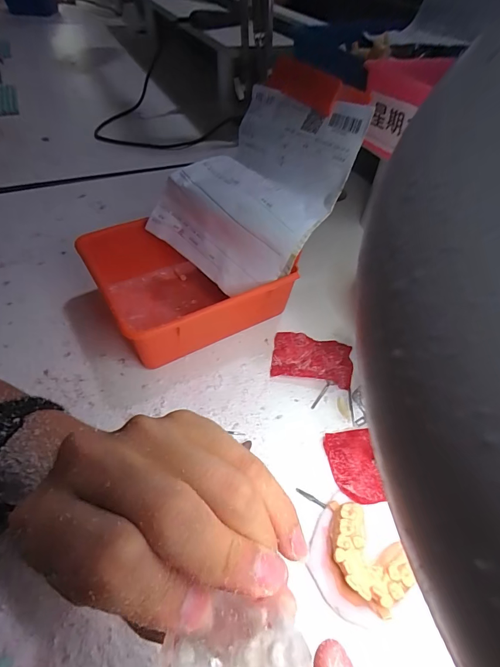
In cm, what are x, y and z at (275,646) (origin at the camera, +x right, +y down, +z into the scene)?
(0.7, 9.0, 10.5)

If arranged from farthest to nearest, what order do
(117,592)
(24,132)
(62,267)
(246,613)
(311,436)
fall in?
(24,132) → (62,267) → (311,436) → (246,613) → (117,592)

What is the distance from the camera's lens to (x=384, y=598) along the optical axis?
0.211 meters

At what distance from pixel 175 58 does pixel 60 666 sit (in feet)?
2.996

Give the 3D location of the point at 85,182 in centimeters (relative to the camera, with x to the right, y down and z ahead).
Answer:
(-25.3, -23.2, 56.3)

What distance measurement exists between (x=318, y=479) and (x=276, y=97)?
1.121 feet

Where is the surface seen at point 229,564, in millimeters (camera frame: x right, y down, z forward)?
(-6, 70, 111)

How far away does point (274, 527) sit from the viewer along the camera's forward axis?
0.434 ft

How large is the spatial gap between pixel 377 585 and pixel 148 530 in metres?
0.182

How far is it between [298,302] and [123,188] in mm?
337

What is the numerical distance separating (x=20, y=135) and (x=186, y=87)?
388mm

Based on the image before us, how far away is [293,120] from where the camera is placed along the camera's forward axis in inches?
12.90

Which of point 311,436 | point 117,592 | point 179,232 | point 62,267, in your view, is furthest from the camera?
point 62,267

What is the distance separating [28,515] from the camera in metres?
0.111

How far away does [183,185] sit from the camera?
1.145 feet

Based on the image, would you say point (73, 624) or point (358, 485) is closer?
point (73, 624)

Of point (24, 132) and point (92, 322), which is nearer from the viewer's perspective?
point (92, 322)

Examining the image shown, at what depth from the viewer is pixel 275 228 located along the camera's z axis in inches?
12.37

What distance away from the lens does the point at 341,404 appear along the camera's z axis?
330 millimetres

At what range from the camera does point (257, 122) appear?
14.05 inches

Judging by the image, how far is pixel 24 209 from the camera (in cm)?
50.5

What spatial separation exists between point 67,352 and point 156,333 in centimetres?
12.1

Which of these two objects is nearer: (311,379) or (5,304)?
(311,379)
